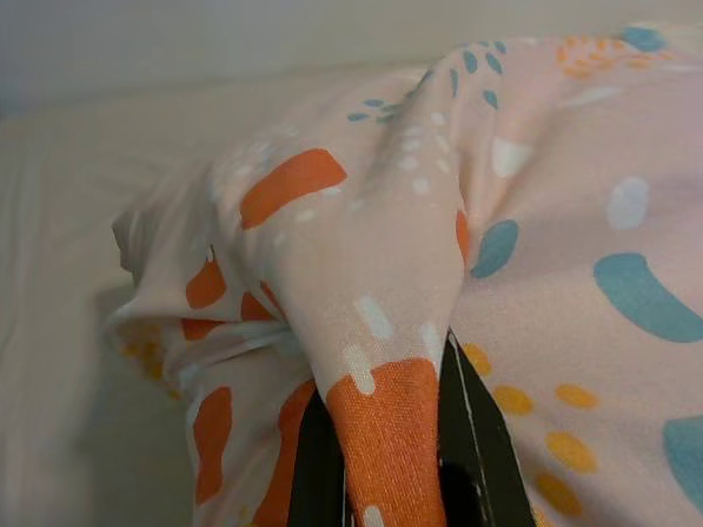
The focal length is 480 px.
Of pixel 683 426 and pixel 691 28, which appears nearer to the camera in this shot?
pixel 683 426

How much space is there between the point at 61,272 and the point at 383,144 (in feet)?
1.827

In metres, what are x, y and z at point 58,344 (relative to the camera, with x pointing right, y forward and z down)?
(-0.304, 0.502, 0.084)

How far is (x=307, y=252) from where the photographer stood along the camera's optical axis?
90 millimetres

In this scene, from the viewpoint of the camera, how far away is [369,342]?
0.242 feet

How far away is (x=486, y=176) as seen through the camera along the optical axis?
13.1 cm

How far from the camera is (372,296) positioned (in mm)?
79

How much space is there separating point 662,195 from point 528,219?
3.7cm

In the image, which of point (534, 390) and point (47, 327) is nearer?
point (534, 390)

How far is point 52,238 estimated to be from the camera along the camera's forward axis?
1.944 ft

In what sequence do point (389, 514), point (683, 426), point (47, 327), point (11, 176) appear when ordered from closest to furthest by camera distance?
point (389, 514)
point (683, 426)
point (47, 327)
point (11, 176)

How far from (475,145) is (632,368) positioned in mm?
70

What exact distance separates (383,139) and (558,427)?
0.262 feet

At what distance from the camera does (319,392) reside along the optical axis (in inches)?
2.84

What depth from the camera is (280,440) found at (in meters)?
0.109

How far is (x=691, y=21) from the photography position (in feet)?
3.004

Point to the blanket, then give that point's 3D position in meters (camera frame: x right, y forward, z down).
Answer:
(379, 374), at (0.004, 0.071, 0.016)

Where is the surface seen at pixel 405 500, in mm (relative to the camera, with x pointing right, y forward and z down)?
(7, 64, 32)
